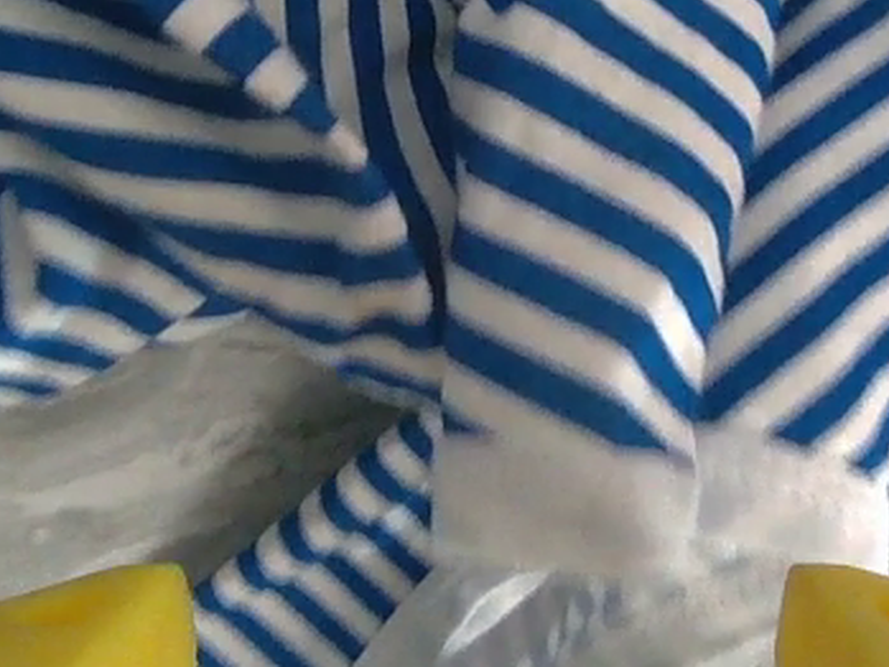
Expressed in the hand's own frame, the displacement to the striped cloth located at [472, 8] is 0 centimetres left, 5 centimetres up and 5 centimetres forward.
